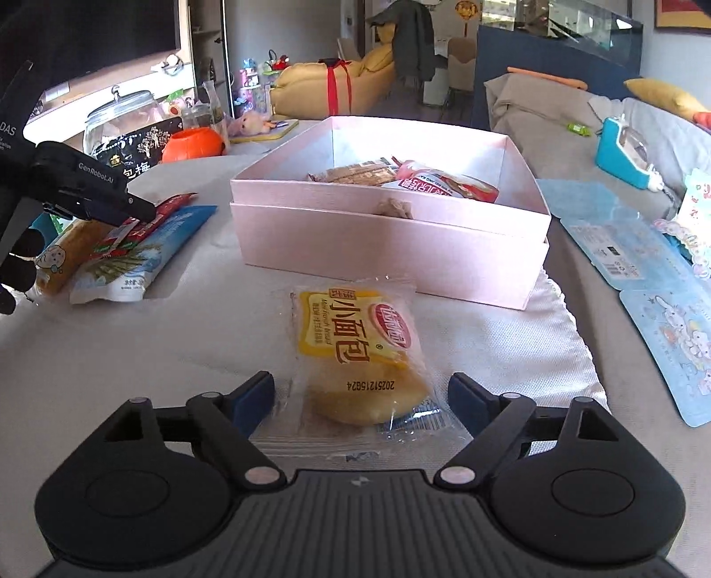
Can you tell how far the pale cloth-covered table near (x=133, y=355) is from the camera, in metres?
0.168 metres

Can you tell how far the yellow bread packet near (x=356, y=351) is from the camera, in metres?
0.123 metres

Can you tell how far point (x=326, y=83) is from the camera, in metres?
1.496 metres

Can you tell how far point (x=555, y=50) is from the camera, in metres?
1.117 metres

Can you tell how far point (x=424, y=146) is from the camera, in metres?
0.323 metres

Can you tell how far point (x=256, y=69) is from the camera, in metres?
2.759 metres

